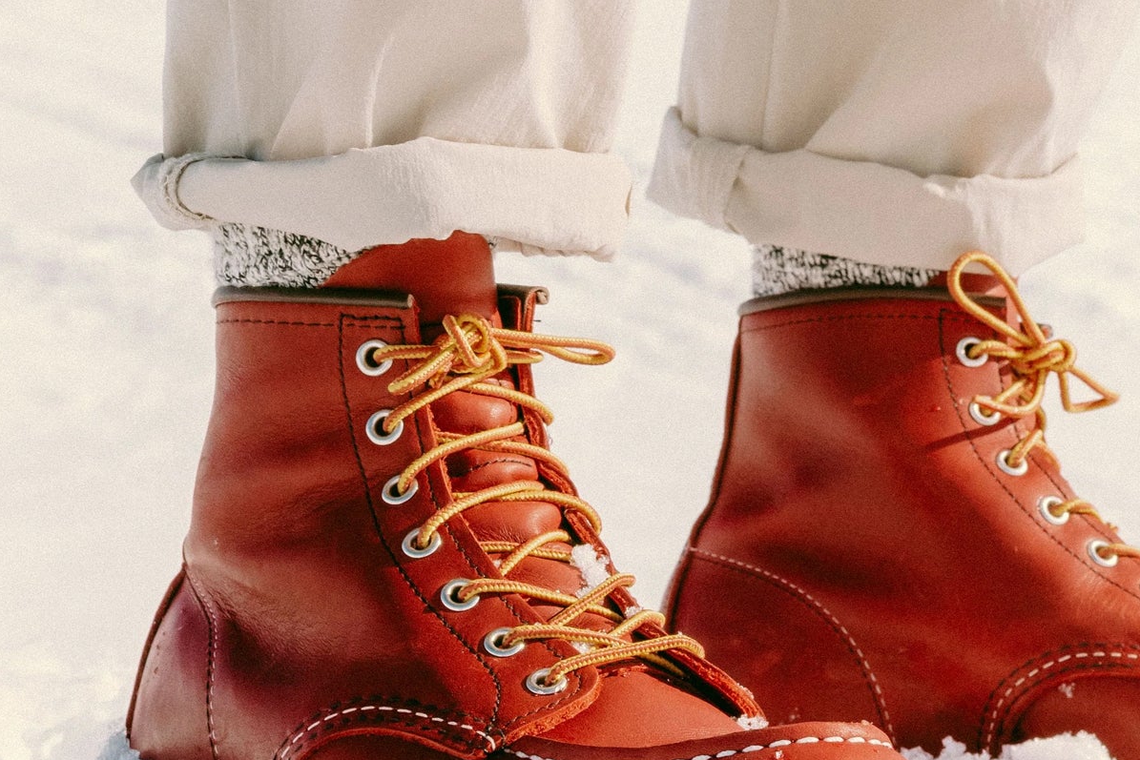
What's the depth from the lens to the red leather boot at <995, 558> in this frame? The camera is 99.2 cm from the red leather boot at <995, 558>.
